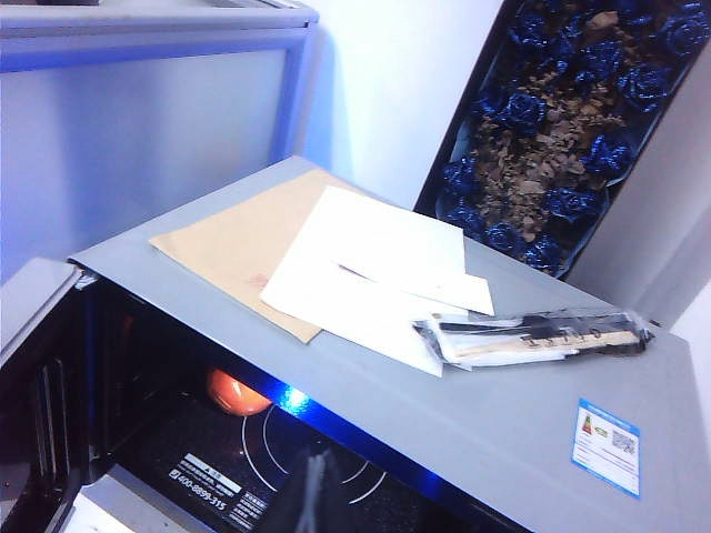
Input: What's the depth of the spot at (677, 181) in this frame?
[A] 39 centimeters [B] 66 centimeters [C] 109 centimeters
Output: B
Input: Which is nearer in depth, the spot at (299, 253) or the spot at (427, 358)?
[A] the spot at (427, 358) [B] the spot at (299, 253)
Output: A
Input: How far into the scene is the spot at (359, 84), counting from the camera?
[A] 233 centimeters [B] 137 centimeters [C] 81 centimeters [D] 48 centimeters
Output: C
Input: What's the spatial distance between the spot at (299, 253) and the spot at (359, 84)?
[A] 49 centimeters [B] 8 centimeters [C] 27 centimeters [D] 14 centimeters
Output: A
Input: Camera-to-spot at (28, 129) range?
[A] 47 centimeters [B] 26 centimeters
Output: A
Input: Let me know the depth of the spot at (673, 446).
[A] 50 centimeters [B] 35 centimeters
Output: B
Input: Compute the depth of the spot at (227, 476) in camera coordinates.
[A] 32 centimeters [B] 48 centimeters
Output: B
